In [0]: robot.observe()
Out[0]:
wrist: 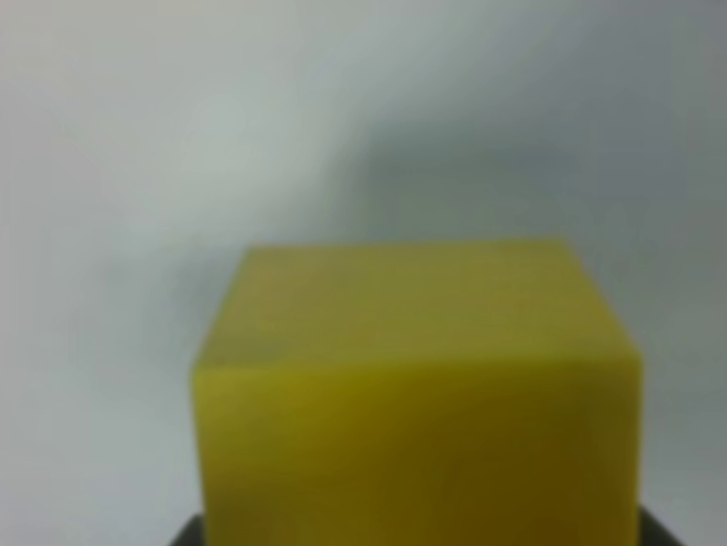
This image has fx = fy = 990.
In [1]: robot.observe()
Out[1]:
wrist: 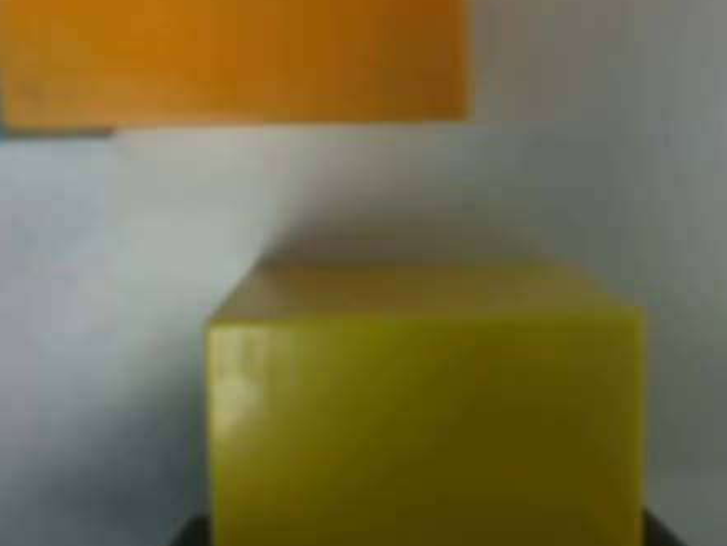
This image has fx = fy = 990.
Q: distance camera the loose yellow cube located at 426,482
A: 3.7 in
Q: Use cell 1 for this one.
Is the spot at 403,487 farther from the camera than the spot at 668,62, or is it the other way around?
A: The spot at 668,62
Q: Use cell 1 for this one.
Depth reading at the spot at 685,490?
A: 4.9 in
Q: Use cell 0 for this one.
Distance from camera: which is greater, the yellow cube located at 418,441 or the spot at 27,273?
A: The spot at 27,273
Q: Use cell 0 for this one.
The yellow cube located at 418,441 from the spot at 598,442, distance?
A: 0.7 in
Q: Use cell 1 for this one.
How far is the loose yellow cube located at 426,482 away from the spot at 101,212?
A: 2.2 in
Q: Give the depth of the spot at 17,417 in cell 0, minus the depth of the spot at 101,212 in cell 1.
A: 1.8 in
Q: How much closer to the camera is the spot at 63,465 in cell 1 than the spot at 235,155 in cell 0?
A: 1.1 in
